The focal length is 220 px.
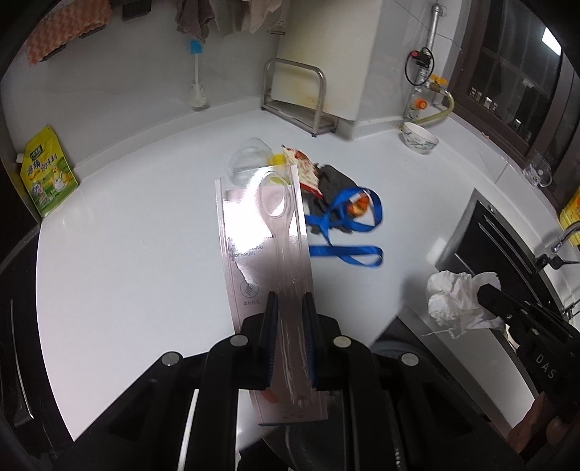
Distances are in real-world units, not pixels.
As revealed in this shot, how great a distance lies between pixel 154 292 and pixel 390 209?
377 mm

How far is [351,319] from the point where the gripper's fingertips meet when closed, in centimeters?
13.6

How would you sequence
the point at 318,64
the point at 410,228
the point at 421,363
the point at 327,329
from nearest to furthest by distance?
1. the point at 421,363
2. the point at 327,329
3. the point at 410,228
4. the point at 318,64

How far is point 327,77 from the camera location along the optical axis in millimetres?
370

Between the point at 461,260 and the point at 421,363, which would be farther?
the point at 461,260

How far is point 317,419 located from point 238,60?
0.659m

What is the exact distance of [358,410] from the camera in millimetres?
44

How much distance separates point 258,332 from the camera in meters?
0.083

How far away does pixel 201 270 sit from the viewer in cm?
25.0

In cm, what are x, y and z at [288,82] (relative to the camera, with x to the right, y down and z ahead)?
(-0.5, -39.8, 44.8)

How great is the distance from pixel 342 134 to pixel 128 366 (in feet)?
2.008

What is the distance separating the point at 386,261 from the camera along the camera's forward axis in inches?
11.36

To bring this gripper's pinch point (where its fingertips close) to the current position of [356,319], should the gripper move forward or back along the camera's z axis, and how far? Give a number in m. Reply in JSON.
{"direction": "forward", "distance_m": 0.105}

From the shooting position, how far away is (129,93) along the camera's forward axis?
29.8cm

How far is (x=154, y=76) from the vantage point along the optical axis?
1.013 ft

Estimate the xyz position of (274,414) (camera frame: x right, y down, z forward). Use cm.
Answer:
(-1.1, 11.6, 11.7)

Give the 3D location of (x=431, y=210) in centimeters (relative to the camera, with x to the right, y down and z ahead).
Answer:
(28.1, -6.5, 37.5)

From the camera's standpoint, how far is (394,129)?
61.0cm

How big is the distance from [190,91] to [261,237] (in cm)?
49.6

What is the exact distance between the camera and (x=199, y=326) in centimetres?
21.0

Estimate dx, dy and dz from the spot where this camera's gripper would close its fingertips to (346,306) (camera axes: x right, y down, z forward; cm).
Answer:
(6.4, 3.9, 11.3)

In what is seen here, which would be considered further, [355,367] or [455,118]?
[455,118]

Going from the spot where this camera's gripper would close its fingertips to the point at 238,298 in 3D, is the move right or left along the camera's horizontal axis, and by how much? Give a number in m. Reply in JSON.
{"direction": "left", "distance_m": 0.030}

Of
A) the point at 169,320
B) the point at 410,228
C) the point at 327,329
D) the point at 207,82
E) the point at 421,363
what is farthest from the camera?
the point at 207,82

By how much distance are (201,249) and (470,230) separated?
694 millimetres

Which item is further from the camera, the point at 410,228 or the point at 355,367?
the point at 410,228

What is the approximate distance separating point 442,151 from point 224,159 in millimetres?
662
